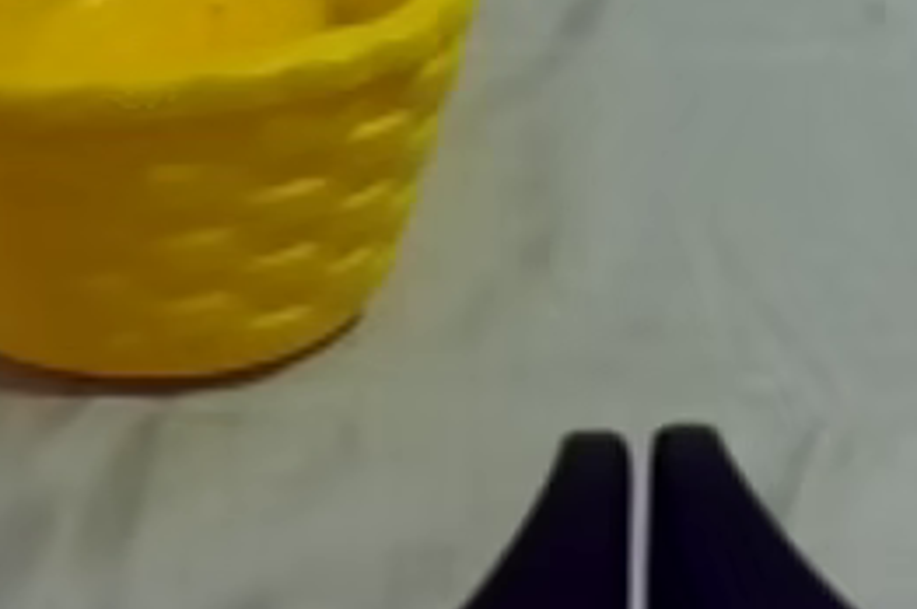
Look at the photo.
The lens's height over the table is 0.284 m.
